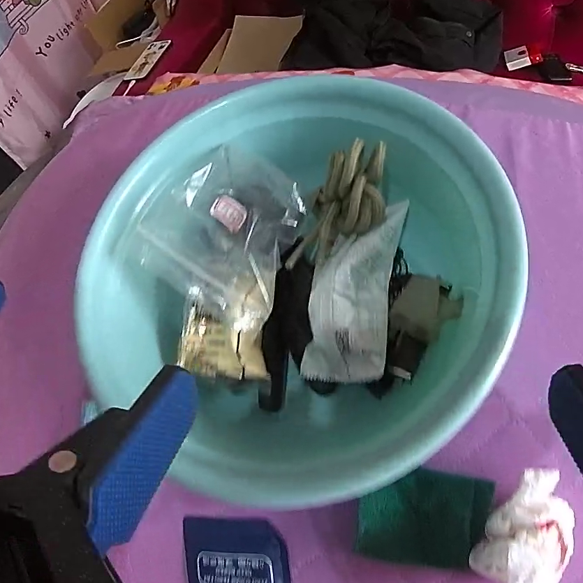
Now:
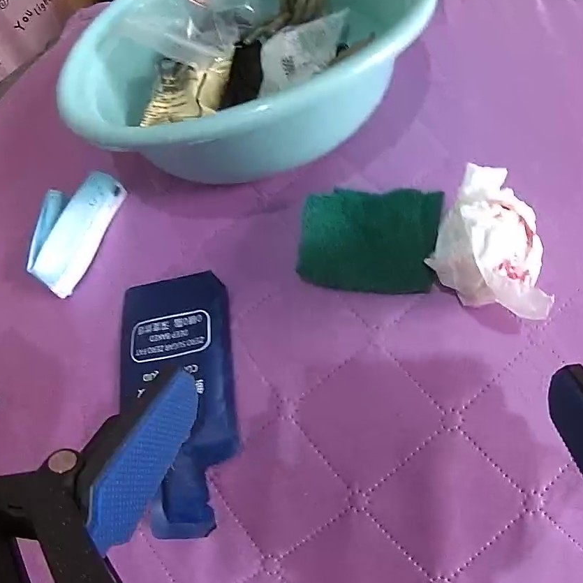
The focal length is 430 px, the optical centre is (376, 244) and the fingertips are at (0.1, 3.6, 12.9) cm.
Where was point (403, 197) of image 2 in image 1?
[455, 484]
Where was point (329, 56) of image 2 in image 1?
[385, 279]
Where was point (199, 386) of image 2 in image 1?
out of view
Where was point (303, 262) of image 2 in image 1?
[360, 546]
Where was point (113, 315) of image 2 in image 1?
[174, 536]
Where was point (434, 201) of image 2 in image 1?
[484, 493]
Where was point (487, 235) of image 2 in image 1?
out of view
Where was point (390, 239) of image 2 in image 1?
[439, 525]
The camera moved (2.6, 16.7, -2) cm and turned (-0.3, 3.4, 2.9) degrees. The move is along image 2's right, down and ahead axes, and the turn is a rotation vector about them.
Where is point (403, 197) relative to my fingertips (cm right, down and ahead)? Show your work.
In image 1: (455, 484)
Lens distortion: too large to triangulate
Depth by eye ≈ 24.8 cm
Right of the camera = (x − centre x) × depth ÷ focal length = (403 − 376) × 24.8 ÷ 430 = 1.6 cm
Down from the camera = (y − centre y) × depth ÷ focal length = (197 − 244) × 24.8 ÷ 430 = -2.7 cm
Offset = (right, down, depth) − fingertips = (1.6, -2.7, 24.8) − (0.1, 3.6, 12.9) = (1.5, -6.3, 11.9) cm
Would closing now pinch that exact spot? no
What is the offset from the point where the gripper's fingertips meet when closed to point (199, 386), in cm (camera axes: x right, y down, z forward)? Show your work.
In image 1: out of view, so can't triangulate
Depth by eye ≈ 21.1 cm
Right of the camera ≈ -9.6 cm
Down from the camera ≈ 7.7 cm
Offset = (right, down, depth) − fingertips = (-9.6, 7.7, 21.1) − (0.1, 3.6, 12.9) = (-9.7, 4.1, 8.2) cm
Would closing now pinch that exact spot? no
